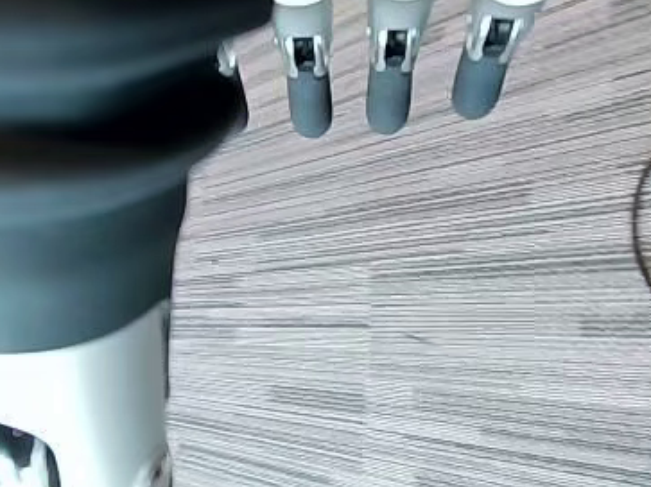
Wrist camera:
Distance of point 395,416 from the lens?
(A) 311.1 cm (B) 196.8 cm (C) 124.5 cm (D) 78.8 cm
D
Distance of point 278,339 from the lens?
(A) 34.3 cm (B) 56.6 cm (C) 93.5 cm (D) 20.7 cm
C
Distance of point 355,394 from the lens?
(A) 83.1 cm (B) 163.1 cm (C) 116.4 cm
A
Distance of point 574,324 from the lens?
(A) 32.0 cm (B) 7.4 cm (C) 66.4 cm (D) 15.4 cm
C
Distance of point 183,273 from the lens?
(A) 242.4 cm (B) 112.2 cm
B
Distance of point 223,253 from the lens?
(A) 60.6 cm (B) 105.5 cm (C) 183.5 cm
B
